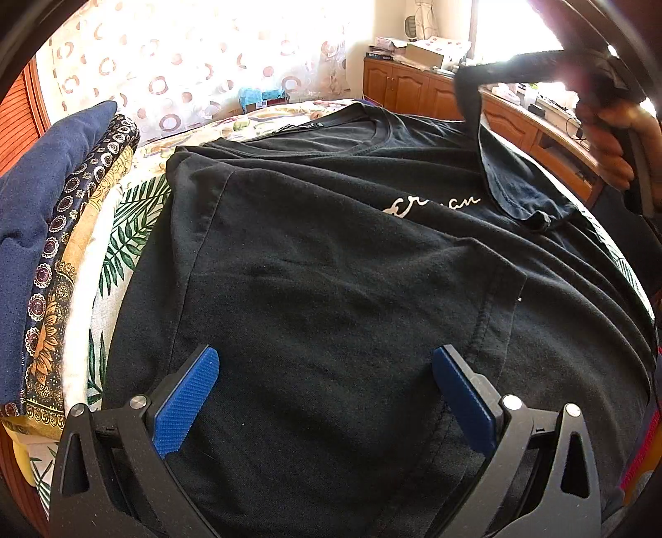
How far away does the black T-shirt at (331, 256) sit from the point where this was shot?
approximately 0.142 meters
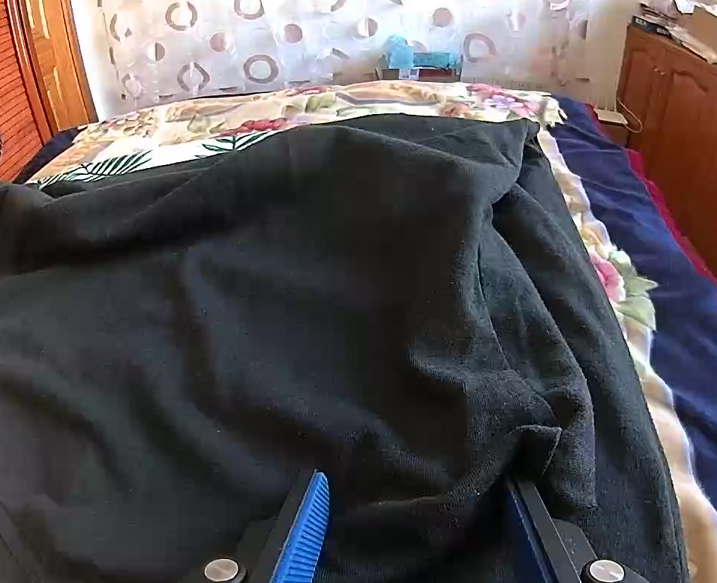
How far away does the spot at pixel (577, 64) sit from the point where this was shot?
approximately 1.598 meters
